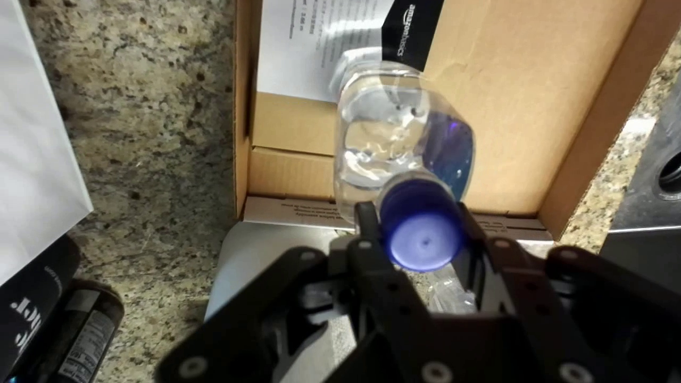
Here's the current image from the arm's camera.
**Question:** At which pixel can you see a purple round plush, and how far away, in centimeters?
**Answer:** I can't answer that: there isn't a purple round plush in the photo.

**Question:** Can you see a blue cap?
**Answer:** Yes

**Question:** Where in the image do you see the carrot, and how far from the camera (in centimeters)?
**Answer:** I'd need a view that shows the carrot, and this one doesn't.

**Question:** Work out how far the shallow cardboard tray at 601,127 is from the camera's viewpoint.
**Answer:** About 35.7 cm from the camera.

